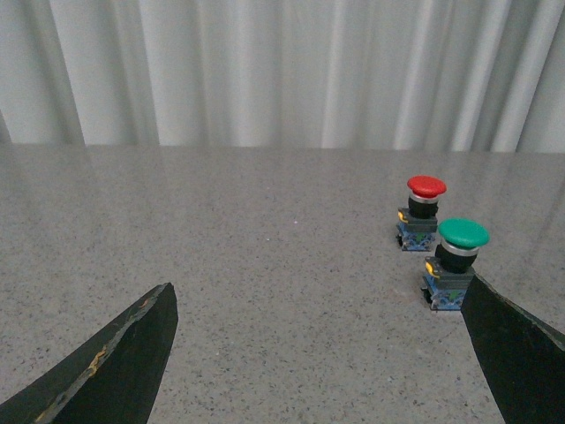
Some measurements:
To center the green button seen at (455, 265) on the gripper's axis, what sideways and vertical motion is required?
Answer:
133 mm to the right, 109 mm down.
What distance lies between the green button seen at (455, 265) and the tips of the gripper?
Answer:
229 mm.
